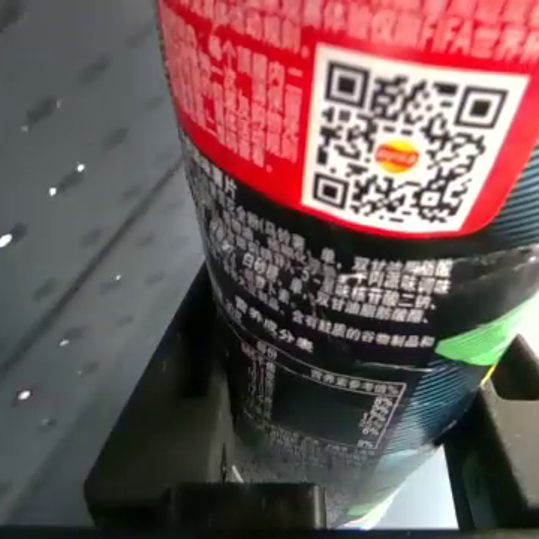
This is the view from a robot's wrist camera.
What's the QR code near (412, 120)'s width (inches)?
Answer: roughly 0.6 inches
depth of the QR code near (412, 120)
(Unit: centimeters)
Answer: roughly 4.1 centimeters
